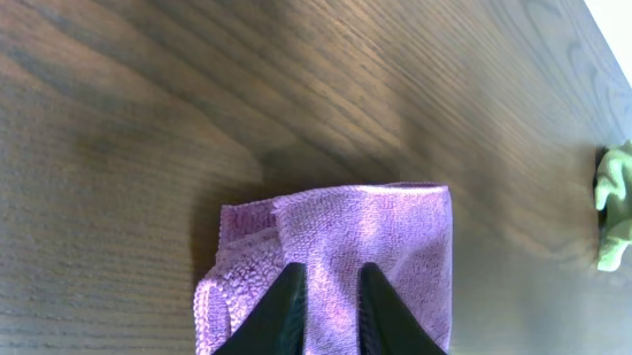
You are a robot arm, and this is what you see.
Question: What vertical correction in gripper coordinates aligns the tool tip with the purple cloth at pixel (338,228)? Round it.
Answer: It's 0.03 m down.

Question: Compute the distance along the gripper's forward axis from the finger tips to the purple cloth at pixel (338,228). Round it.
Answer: The purple cloth is 0.06 m ahead.

